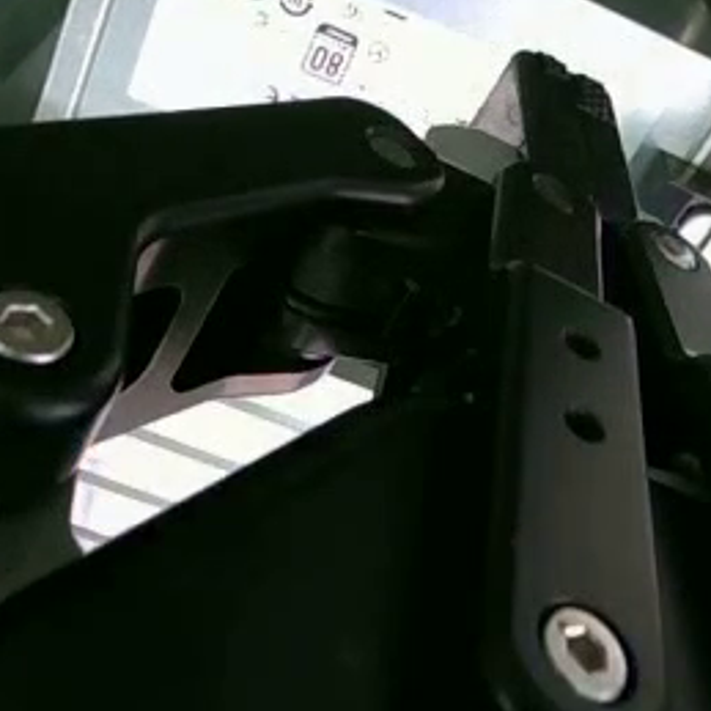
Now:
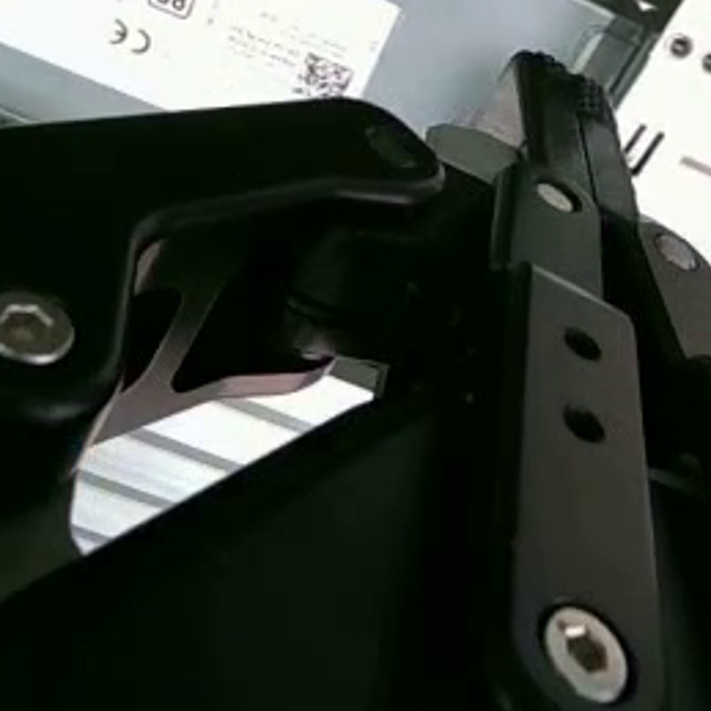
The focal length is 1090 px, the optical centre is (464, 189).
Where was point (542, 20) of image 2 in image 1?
[685, 87]
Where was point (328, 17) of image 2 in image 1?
[476, 83]
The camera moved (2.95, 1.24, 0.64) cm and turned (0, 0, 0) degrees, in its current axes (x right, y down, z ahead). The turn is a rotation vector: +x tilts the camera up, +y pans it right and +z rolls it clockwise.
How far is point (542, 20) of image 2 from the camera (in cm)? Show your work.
Same point in image 1: (685, 87)
Lens distortion: small
Without the rotation = (685, 87) rotated by (0, 0, 0) degrees = (685, 87)
Parallax in x = 685 - 542 = 143 px
Pixels from centre = 685 - 464 = 221 px
Depth = (focal length × move right - pixels from centre × move ahead) / parallax = (1090 × 2.95 - 221 × 0.64) / 143 = (3215.5 - 141.44) / 143 = 3074.06 / 143 = 21.5 cm
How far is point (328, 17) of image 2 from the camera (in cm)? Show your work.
Same point in image 1: (476, 83)
Lens distortion: small
Without the rotation = (476, 83) rotated by (0, 0, 0) degrees = (476, 83)
Parallax in x = 476 - 328 = 148 px
Pixels from centre = 476 - 464 = 12 px
Depth = (focal length × move right - pixels from centre × move ahead) / parallax = (1090 × 2.95 - 12 × 0.64) / 148 = (3215.5 - 7.68) / 148 = 3207.82 / 148 = 21.7 cm
